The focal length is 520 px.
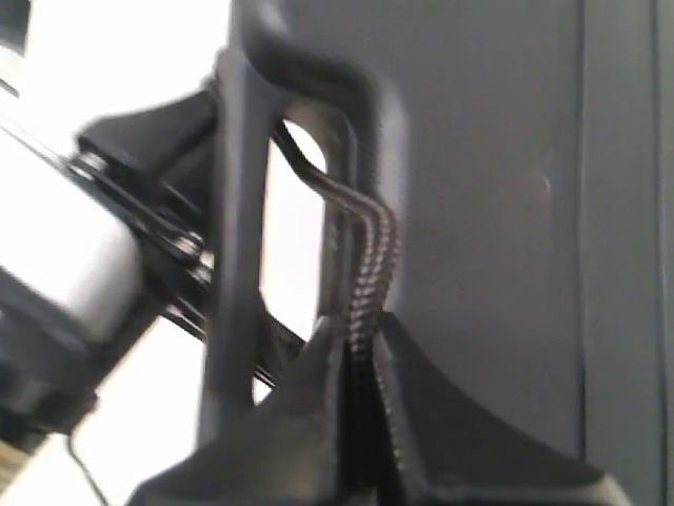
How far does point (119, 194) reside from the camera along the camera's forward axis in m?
0.170

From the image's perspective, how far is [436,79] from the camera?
16.1 centimetres

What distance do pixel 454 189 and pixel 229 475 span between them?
121mm

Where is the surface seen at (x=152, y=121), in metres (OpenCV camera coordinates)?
(-0.063, -0.038, 0.179)

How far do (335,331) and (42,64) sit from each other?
0.675 metres

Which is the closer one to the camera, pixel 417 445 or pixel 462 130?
pixel 417 445

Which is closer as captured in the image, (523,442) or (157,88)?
(523,442)

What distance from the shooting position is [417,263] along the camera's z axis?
153mm

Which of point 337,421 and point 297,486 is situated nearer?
point 297,486

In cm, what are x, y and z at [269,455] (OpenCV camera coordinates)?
(-0.8, 2.7, 6.3)

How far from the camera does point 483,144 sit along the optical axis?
0.168 m

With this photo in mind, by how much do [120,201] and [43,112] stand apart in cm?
53.7

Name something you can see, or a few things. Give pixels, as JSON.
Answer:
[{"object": "case", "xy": [495, 211]}]

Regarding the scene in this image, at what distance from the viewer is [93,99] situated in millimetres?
561

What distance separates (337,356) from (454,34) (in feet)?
0.387

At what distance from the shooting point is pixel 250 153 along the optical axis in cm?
15.0

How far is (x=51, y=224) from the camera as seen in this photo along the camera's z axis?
4.17 inches

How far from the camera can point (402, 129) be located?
155 mm
